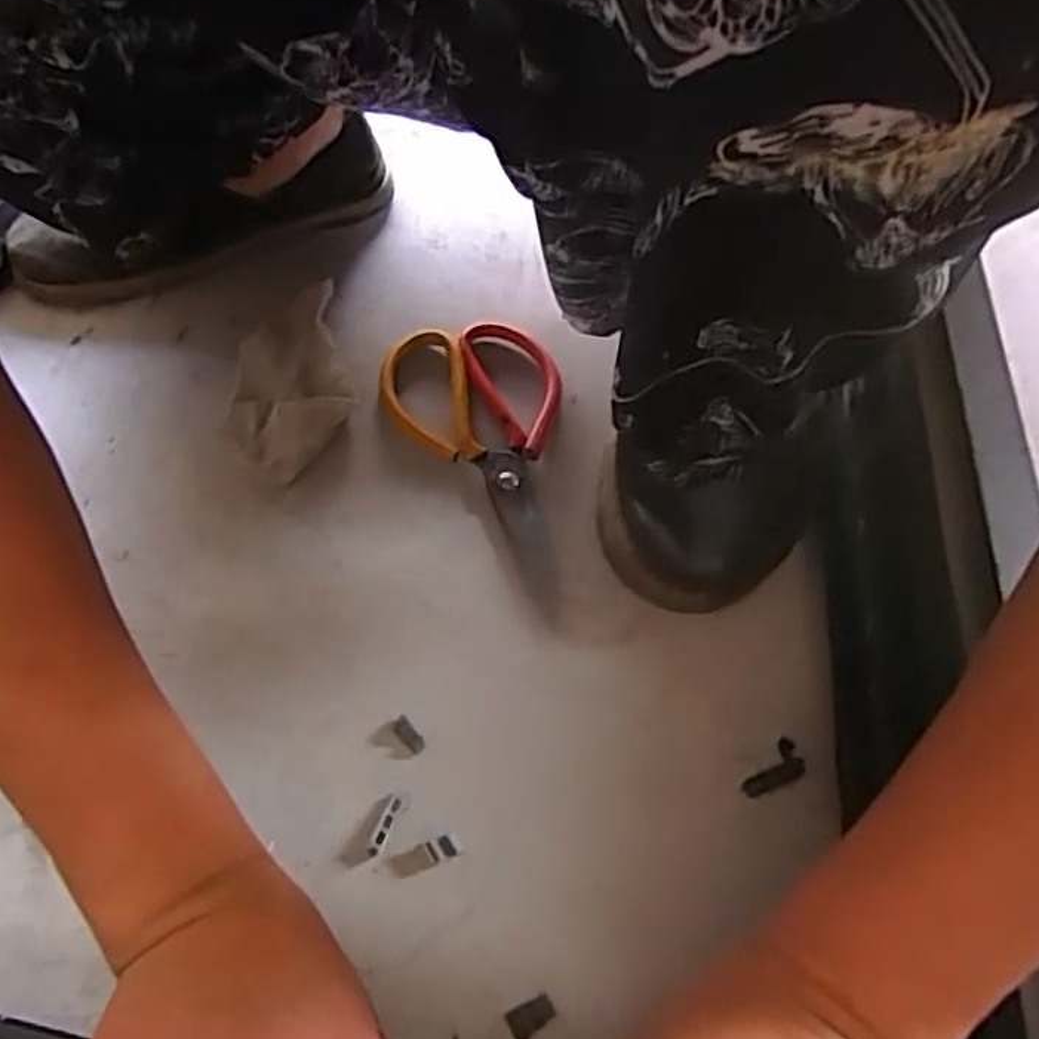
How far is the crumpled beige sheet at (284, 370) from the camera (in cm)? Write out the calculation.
Edges: (331, 280), (273, 486)
Real size ≈ 12.2 cm
Size in pixels = √((331 - 273)² + (486 - 280)²) = 214 px
Focal length ≈ 860 px
Depth = focal length · real size / size in pixels = 860 · 12.2 / 214 = 49.0 cm
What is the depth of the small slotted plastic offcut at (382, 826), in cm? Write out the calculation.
Edges: (398, 795), (369, 858)
Real size ≈ 2.8 cm
Size in pixels = √((398 - 369)² + (858 - 795)²) = 69 px
Depth = focal length · real size / size in pixels = 860 · 2.8 / 69 = 34.9 cm
